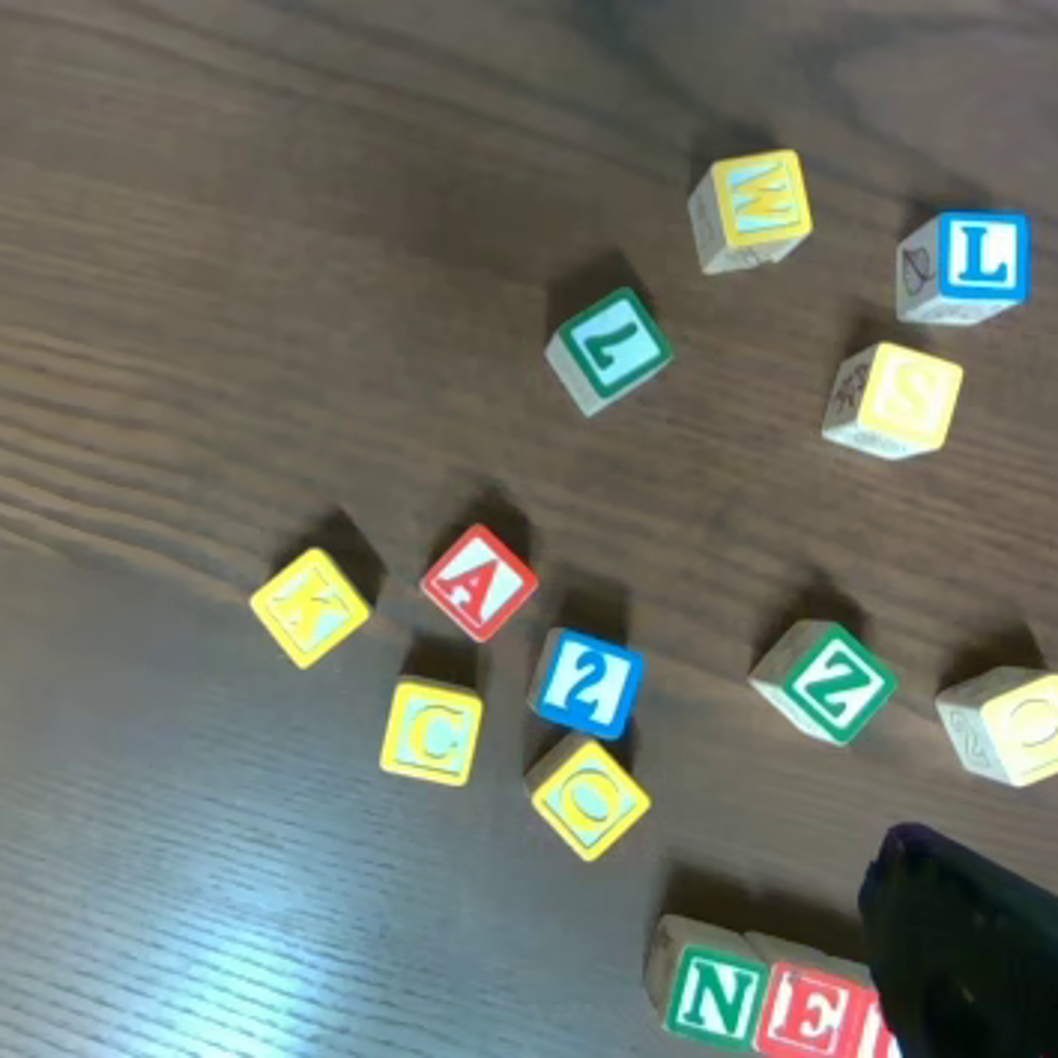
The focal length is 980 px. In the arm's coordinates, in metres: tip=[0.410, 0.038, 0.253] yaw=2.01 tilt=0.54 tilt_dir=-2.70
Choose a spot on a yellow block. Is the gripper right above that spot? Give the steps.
Yellow block: pixel (434, 712)
Spot straight below the gripper: (385, 693)
Error right in the image ~ 0.017 m
Error up in the image ~ -0.005 m
Image right, in the arm's axes = (cos(yaw), sin(yaw)) = (cos(2.01), sin(2.01)) = (-0.425, 0.905)
Image up, in the arm's axes = (-sin(yaw), cos(yaw)) = (-0.905, -0.425)
Move = error right * image right + error up * image up = 0.017 * (-0.425, 0.905) + (-0.005) * (-0.905, -0.425) = (-0.003, 0.018) m
New position = tip + move = (0.410, 0.038) + (-0.003, 0.018) = (0.407, 0.056) m
Length of the move = sqrt((-0.003)**2 + 0.018**2) = 0.018 m
Lined up (within 0.02 m)? 0.018 < 0.02, so yes
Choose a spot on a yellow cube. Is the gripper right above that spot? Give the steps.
Yellow cube: pixel (309, 608)
Spot straight below the gripper: (385, 693)
Error right in the image ~ -0.025 m
Error up in the image ~ 0.031 m
Image right, in the arm's axes = (cos(yaw), sin(yaw)) = (cos(2.01), sin(2.01)) = (-0.425, 0.905)
Image up, in the arm's axes = (-sin(yaw), cos(yaw)) = (-0.905, -0.425)
Move = error right * image right + error up * image up = -0.025 * (-0.425, 0.905) + 0.031 * (-0.905, -0.425) = (-0.017, -0.036) m
New position = tip + move = (0.410, 0.038) + (-0.017, -0.036) = (0.393, 0.002) m
Length of the move = sqrt((-0.017)**2 + (-0.036)**2) = 0.040 m
Lined up (within 0.02 m)? 0.040 >= 0.02, so no
